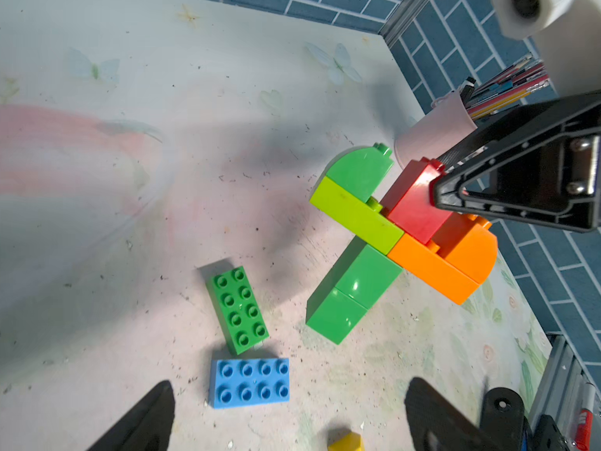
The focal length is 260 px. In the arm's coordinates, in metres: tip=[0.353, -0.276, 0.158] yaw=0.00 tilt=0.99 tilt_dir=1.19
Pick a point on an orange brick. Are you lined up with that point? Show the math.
Orange brick: pixel (416, 257)
Where the gripper would land if lowered straight down: (202, 370)
Gap right in the picture: about 0.106 m
Gap up in the picture: about 0.066 m
Picture right, in the arm's axes = (cos(yaw), sin(yaw)) = (cos(0.00), sin(0.00)) = (1.000, 0.000)
Picture up, in the arm's axes = (-sin(yaw), cos(yaw)) = (0.000, 1.000)
Move = gap right * picture right + gap up * picture up = 0.106 * (1.000, 0.000) + 0.066 * (0.000, 1.000) = (0.106, 0.066) m
Target = tip + move = (0.353, -0.276) + (0.106, 0.066) = (0.459, -0.210) m
Length of the move = sqrt(0.106^2 + 0.066^2) = 0.125 m
Lined up (within 0.02 m)? 0.125 >= 0.02, so no
